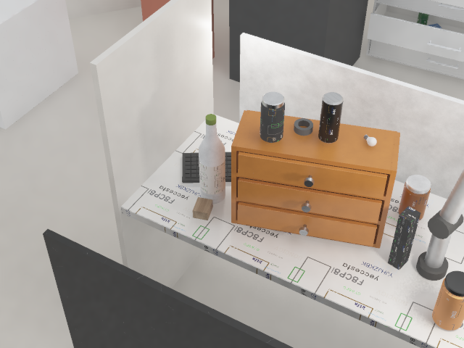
straight-line distance the spot at (x=441, y=330) to the spot at (x=117, y=117) (m): 1.0
the spot at (x=315, y=199) depth (m): 1.9
the jar located at (x=415, y=194) depth (m): 2.0
